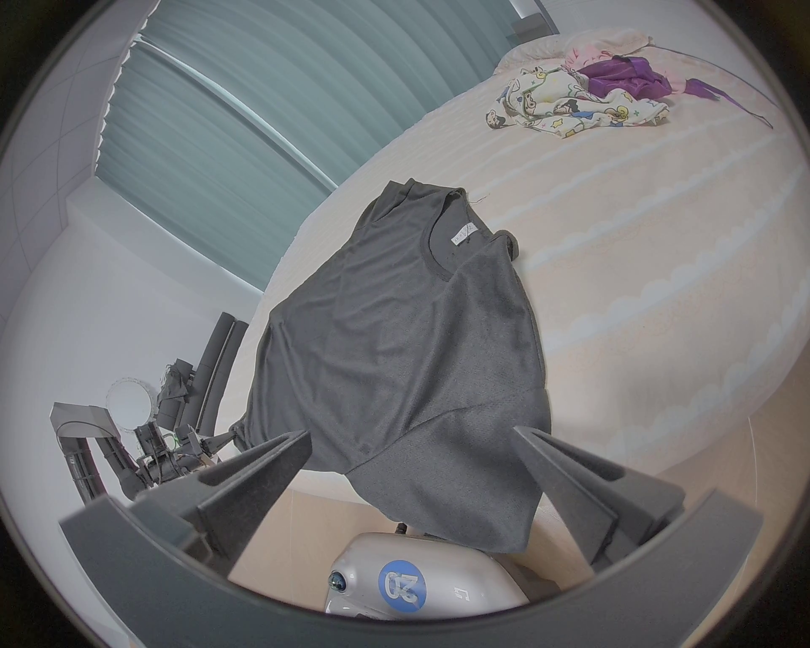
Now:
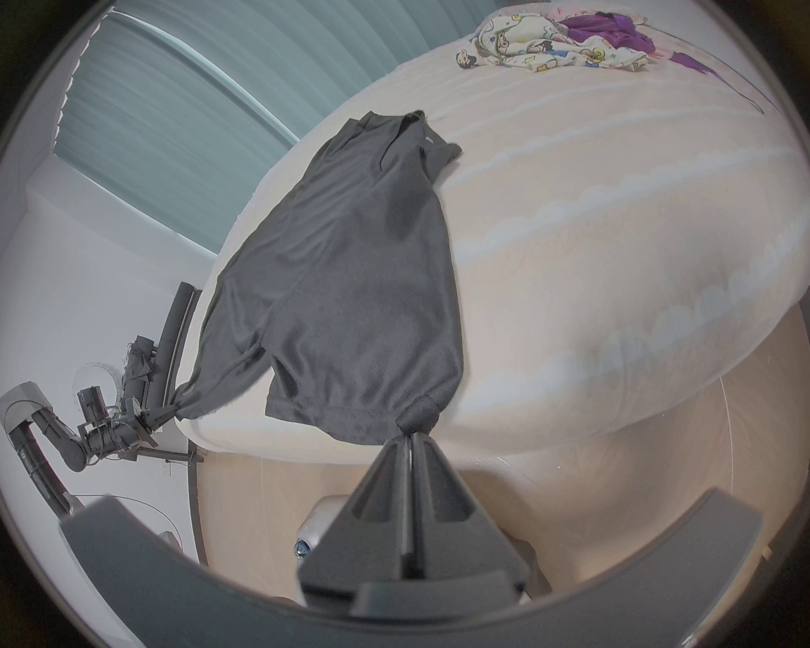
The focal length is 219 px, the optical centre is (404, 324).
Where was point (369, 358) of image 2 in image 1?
[436, 439]
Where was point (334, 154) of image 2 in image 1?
[379, 219]
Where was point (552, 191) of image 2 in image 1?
[585, 300]
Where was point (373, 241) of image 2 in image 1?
[436, 340]
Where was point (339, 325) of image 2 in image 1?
[409, 409]
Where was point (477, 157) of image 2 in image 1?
[520, 253]
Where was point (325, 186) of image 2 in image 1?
[376, 256]
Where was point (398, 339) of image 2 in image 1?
[460, 428]
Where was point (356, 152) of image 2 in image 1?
[402, 222]
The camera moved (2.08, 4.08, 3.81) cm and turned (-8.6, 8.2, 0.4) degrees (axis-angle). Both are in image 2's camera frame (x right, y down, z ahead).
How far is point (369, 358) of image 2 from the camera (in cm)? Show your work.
Same point in image 1: (436, 439)
Lens distortion: too large to triangulate
Depth by eye ≈ 11.9 cm
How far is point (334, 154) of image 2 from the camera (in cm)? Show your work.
Same point in image 1: (379, 219)
Lens distortion: too large to triangulate
Depth by eye ≈ 32.0 cm
